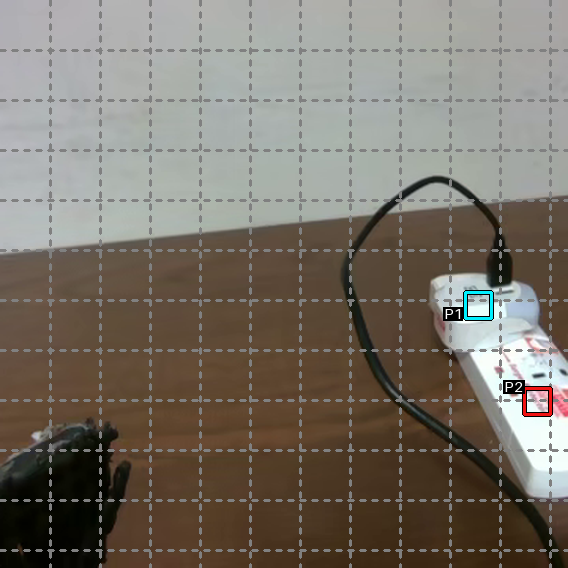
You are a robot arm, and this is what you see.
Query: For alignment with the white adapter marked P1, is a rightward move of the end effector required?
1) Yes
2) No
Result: 1) Yes
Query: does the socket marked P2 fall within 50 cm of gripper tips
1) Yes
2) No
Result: 1) Yes
